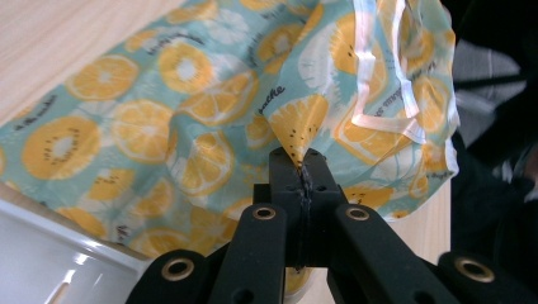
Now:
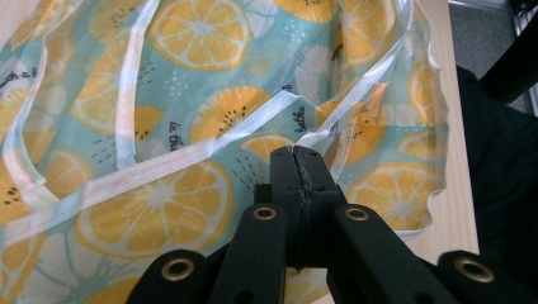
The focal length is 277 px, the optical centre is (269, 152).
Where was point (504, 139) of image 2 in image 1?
[477, 184]
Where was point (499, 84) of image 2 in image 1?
[479, 155]
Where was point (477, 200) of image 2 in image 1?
[452, 222]
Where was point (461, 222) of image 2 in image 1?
[440, 214]
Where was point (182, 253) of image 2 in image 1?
on the gripper
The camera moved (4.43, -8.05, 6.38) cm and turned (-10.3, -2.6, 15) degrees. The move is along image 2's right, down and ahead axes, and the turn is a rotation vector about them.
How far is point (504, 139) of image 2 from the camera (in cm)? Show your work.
Same point in image 1: (477, 184)
Lens distortion: small
Corrected for the turn = (477, 184) rotated by (10.3, 2.6, -15) degrees = (495, 75)
Shift in y = 75 - 139 = -64 px
Pixels from centre = 75 - 152 = -77 px
Depth = (focal length * move down - pixels from centre * move ahead) / shift = (277 * (-8.05) - (-77) * 6.38) / (-64) = (-2229.85 - (-491.26)) / (-64) = -1738.59 / (-64) = 27.2 cm
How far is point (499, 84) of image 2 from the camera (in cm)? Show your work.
Same point in image 1: (479, 155)
Lens distortion: small
Corrected for the turn = (479, 155) rotated by (10.3, 2.6, -15) degrees = (493, 44)
Shift in y = 44 - 84 = -40 px
Pixels from centre = 44 - 152 = -108 px
Depth = (focal length * move down - pixels from centre * move ahead) / shift = (277 * (-8.05) - (-108) * 6.38) / (-40) = (-2229.85 - (-689.04)) / (-40) = -1540.81 / (-40) = 38.5 cm
